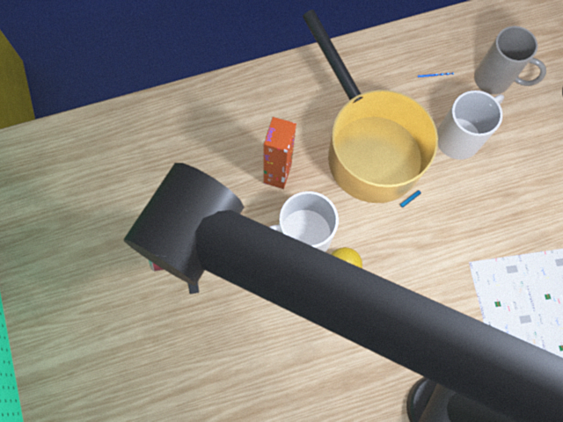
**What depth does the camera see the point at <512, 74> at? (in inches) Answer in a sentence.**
Its depth is about 42.6 in.

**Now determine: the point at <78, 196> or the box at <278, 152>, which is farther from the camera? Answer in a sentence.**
The more distant is the point at <78, 196>.

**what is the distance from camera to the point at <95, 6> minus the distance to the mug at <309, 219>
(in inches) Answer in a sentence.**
That's about 39.9 in.

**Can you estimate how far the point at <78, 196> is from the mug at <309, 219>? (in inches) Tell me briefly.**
Just about 15.9 in.

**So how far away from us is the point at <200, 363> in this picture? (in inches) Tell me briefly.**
Roughly 39.5 in from the viewpoint.

